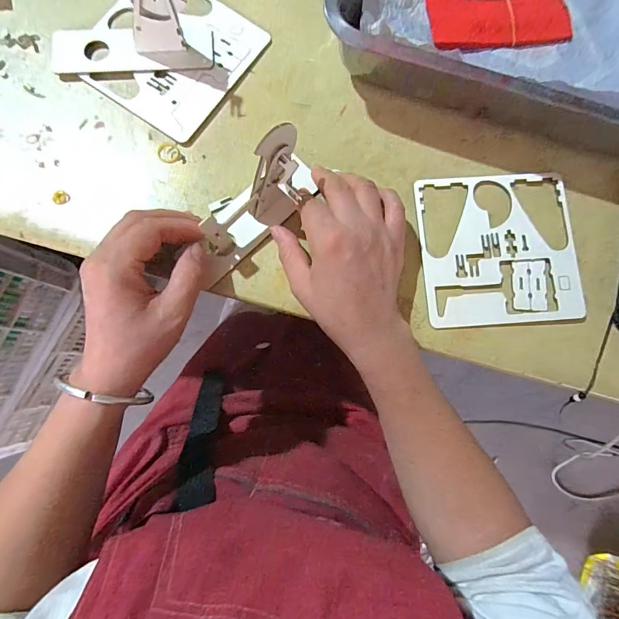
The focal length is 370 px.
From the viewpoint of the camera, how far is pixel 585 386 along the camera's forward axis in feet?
1.069

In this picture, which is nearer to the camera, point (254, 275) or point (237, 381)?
point (254, 275)

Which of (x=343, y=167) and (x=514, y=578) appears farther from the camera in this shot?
(x=343, y=167)

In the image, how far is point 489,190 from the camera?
0.351m

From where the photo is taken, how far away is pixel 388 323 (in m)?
0.291

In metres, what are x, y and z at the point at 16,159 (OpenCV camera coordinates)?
(-0.265, -0.136, 0.354)

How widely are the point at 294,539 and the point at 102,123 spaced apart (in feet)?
1.286

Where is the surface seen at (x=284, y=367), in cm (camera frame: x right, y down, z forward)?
(-3.7, 8.8, 57.2)

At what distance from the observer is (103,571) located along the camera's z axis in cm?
21.0

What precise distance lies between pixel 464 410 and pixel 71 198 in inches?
42.24

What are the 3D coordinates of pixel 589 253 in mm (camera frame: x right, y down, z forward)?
(268, -53, 347)

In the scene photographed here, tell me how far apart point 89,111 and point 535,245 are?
1.428 feet

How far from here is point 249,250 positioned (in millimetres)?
341

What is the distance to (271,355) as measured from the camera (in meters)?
0.606

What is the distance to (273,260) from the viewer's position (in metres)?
0.343

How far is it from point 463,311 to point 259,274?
18.7 centimetres

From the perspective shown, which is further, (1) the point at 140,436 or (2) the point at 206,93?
(1) the point at 140,436

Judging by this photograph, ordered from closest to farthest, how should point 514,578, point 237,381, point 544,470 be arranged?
point 514,578 → point 237,381 → point 544,470

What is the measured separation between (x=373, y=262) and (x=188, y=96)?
24.5 cm

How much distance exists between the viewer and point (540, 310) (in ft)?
1.092

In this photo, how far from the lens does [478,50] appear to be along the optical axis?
0.370m

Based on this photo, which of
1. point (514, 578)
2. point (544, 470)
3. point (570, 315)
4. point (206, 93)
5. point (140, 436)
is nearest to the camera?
point (514, 578)

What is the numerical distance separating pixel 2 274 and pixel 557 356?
74.9 cm
